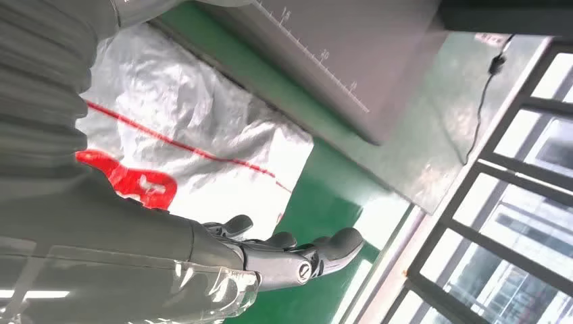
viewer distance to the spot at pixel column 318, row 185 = 36.8 cm
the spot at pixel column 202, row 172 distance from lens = 25.4 cm
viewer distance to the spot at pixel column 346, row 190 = 41.1 cm
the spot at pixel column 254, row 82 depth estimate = 23.8 cm
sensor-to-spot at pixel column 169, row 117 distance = 22.0 cm
